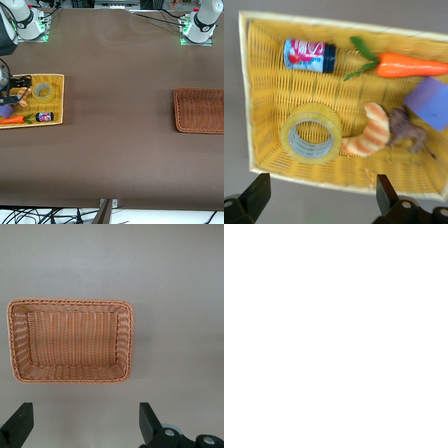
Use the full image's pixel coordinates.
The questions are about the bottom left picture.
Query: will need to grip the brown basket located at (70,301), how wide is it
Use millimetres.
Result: Around 240 millimetres.
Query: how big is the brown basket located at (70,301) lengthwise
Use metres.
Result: Around 0.344 metres.
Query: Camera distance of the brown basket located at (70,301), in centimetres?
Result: Around 48.5 centimetres.
